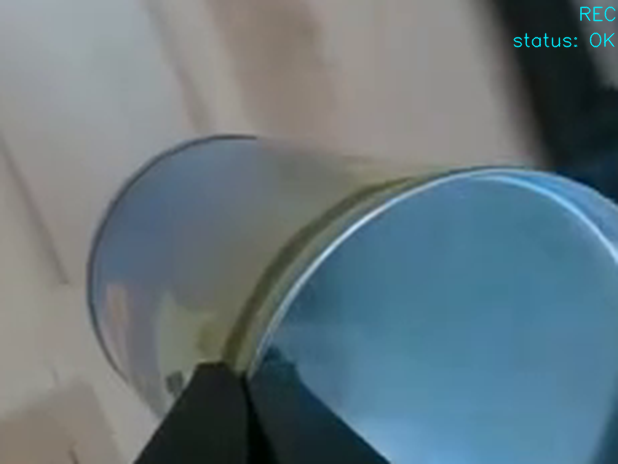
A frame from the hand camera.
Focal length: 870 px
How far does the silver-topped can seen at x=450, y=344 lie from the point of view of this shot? about 0.132 meters
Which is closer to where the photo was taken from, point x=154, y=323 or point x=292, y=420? point x=292, y=420
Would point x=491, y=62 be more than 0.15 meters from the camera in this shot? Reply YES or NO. YES
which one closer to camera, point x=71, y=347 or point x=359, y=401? point x=359, y=401
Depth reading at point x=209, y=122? about 0.284 meters
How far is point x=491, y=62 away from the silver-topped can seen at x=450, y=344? about 0.208 meters
